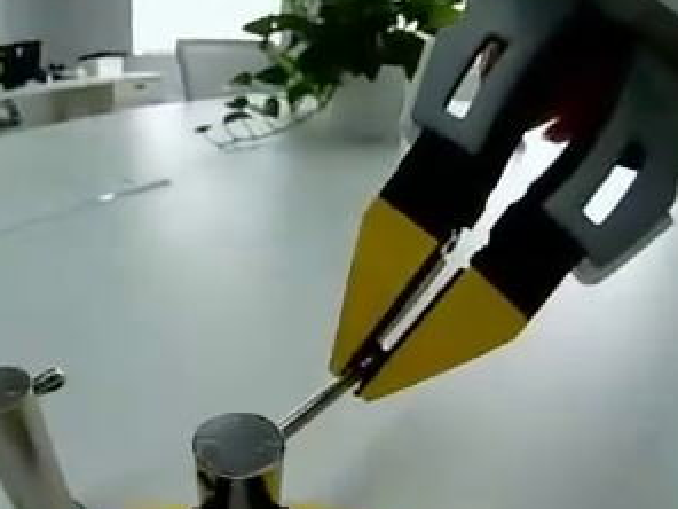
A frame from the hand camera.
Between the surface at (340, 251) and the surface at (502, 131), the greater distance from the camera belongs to the surface at (340, 251).
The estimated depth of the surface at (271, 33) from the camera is 71.1 cm.
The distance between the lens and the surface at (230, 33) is 334.9 cm.
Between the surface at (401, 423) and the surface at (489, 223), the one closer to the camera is the surface at (401, 423).
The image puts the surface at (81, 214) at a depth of 39.6 cm.
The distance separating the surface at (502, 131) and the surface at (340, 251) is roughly 24.7 cm.
